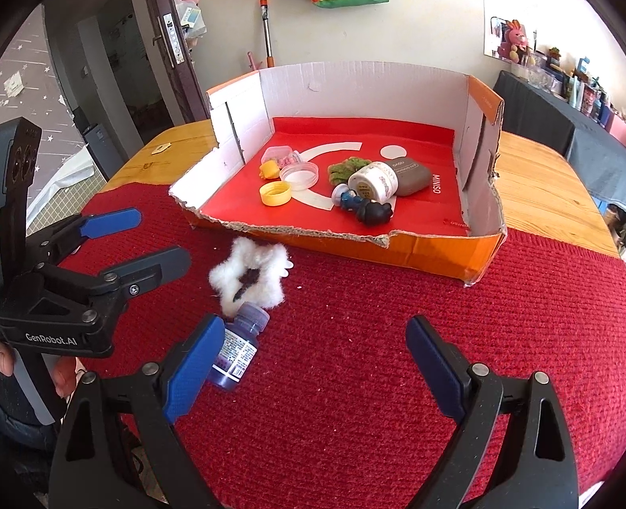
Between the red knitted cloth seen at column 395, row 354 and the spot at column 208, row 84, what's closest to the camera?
red knitted cloth seen at column 395, row 354
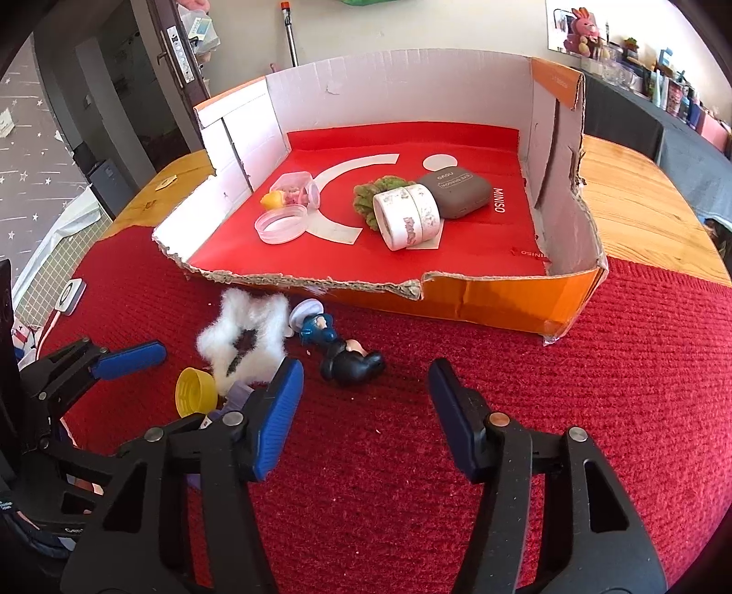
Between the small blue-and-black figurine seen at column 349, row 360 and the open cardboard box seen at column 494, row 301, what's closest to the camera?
open cardboard box
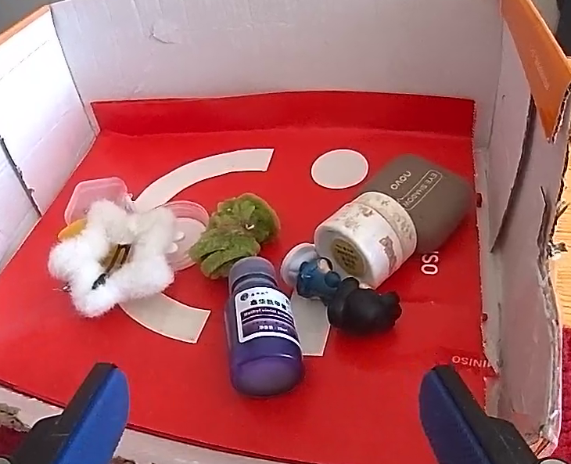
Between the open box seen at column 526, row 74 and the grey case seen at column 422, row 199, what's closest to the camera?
open box
